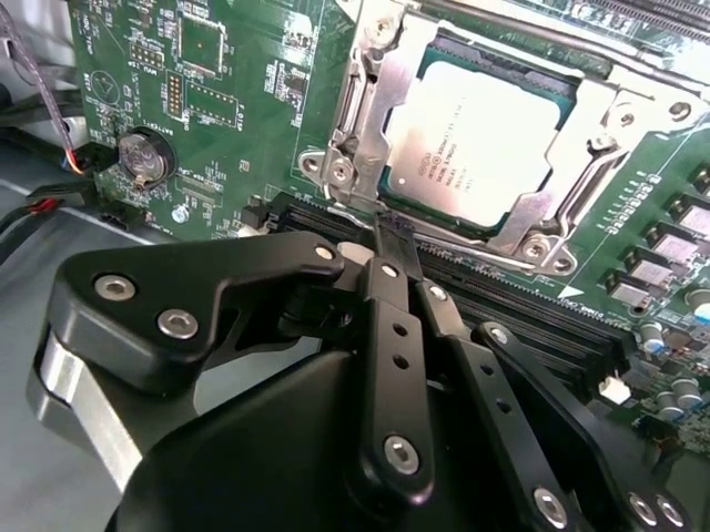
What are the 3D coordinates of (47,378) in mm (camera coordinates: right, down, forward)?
(-54, 20, 77)

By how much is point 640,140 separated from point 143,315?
0.418 ft

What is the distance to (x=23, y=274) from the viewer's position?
6.70 inches

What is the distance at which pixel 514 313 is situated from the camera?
0.543 ft

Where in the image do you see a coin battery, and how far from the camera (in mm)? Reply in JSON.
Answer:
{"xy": [145, 155], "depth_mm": 169}

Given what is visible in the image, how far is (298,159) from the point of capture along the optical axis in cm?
15.7

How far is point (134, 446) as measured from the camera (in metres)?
0.062

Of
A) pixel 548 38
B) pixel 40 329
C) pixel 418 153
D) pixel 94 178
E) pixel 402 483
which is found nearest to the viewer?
pixel 402 483

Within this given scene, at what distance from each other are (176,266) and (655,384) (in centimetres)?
18.0

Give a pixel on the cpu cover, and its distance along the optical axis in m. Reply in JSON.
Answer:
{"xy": [391, 105], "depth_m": 0.129}

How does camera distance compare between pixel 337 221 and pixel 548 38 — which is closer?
pixel 548 38

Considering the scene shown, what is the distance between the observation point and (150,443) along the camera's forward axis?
0.208 ft

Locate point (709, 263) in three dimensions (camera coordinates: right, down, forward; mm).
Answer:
(111, 0, 136)

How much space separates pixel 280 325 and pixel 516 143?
0.083m

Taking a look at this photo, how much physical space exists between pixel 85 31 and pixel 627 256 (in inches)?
7.87

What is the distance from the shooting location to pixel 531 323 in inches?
6.50

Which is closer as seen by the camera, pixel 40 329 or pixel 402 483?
pixel 402 483

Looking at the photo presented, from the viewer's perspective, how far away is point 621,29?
0.106m

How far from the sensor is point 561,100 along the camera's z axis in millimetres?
116
